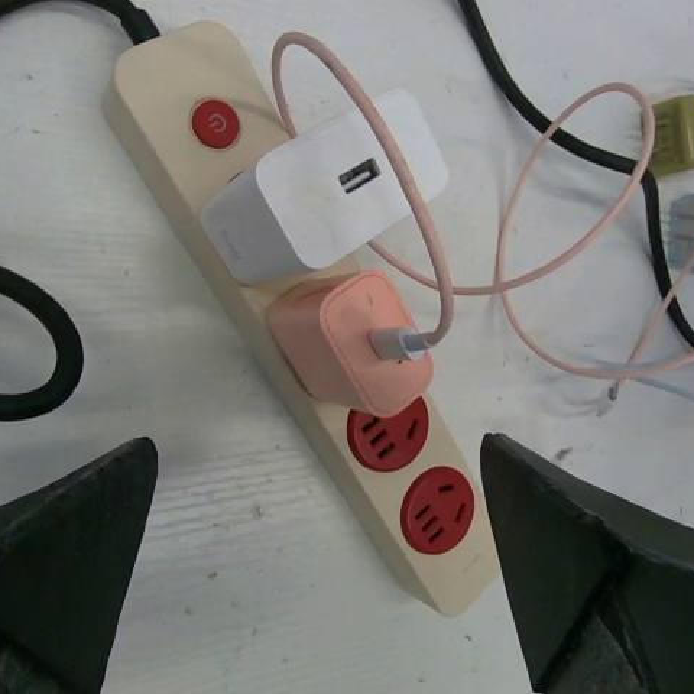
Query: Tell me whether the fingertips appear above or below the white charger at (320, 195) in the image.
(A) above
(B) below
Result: B
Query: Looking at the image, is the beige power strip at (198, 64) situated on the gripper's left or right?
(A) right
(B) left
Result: B
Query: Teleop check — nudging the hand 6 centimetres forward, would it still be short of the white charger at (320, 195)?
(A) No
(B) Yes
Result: A
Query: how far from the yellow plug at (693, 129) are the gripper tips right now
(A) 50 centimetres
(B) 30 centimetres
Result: B
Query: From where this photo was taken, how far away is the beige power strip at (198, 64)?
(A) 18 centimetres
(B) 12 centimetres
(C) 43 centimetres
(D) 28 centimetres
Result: A
